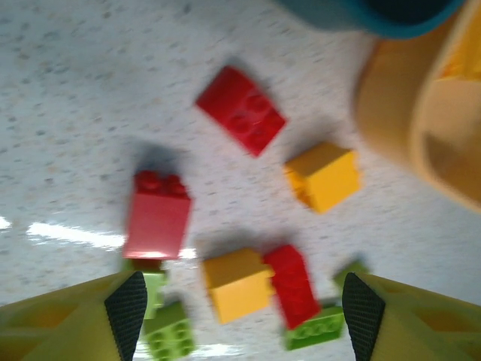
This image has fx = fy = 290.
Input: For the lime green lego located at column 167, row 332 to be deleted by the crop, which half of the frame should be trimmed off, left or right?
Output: left
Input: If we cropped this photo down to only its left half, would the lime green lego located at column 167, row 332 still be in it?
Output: yes
